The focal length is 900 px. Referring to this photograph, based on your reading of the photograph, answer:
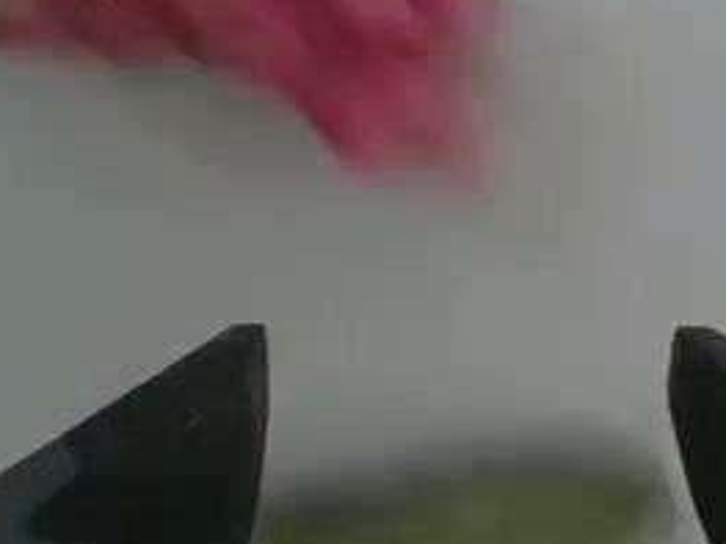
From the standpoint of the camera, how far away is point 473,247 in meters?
0.220

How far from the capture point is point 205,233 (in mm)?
218

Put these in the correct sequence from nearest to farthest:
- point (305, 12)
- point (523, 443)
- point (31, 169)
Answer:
point (305, 12), point (31, 169), point (523, 443)

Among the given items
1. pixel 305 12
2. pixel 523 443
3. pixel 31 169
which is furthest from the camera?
pixel 523 443

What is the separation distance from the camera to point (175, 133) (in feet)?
0.681

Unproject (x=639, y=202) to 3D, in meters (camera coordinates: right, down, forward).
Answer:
(0.067, -0.017, 0.215)

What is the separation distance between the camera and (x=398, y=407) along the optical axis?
24.0 centimetres

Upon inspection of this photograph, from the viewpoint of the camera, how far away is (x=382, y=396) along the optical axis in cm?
23.8

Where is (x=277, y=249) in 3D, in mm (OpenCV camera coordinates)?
(-21, -6, 220)

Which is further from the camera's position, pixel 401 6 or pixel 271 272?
pixel 271 272

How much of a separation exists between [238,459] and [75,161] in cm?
13.7

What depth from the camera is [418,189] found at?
0.702 feet

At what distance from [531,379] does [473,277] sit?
0.112 feet

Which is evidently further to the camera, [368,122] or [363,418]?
[363,418]

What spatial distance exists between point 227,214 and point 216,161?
0.53 inches

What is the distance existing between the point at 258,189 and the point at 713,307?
0.119 m

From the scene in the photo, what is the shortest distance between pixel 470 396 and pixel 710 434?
145 mm

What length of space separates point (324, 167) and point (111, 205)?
0.169ft

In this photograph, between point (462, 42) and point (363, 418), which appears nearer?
point (462, 42)

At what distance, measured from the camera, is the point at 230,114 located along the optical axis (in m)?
0.206

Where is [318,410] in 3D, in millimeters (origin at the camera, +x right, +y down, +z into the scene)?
(-11, 36, 240)

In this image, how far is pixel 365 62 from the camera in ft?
0.610

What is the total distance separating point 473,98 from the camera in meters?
0.205
